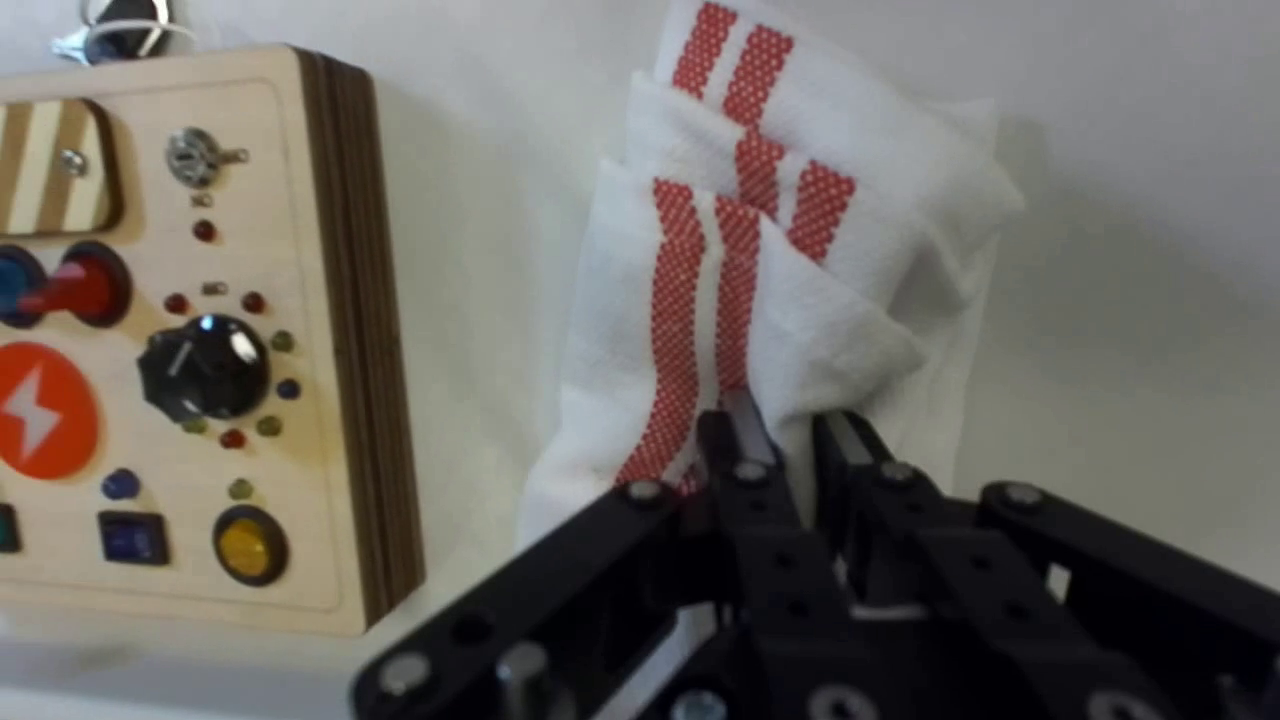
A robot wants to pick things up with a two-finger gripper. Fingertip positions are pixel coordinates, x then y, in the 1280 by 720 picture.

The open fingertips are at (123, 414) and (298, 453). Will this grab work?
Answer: No

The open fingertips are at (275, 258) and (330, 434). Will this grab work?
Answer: No

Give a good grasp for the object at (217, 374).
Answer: [[183, 286], [243, 455]]

